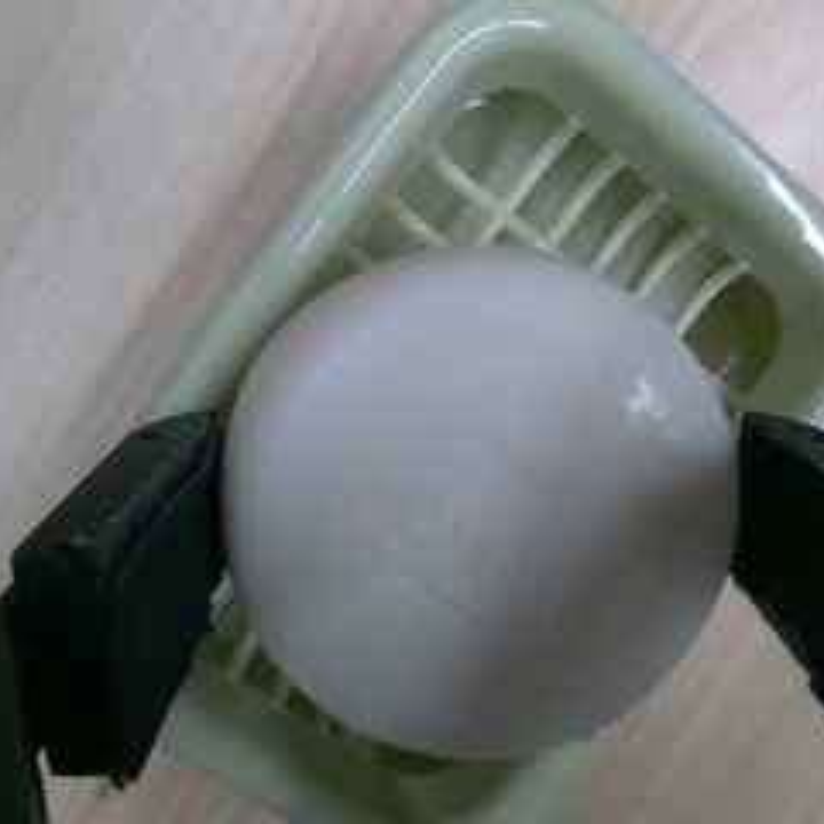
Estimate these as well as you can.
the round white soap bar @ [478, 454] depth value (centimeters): 8
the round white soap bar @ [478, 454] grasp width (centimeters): 6
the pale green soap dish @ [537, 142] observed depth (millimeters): 119
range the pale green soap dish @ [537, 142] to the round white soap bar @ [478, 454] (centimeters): 7
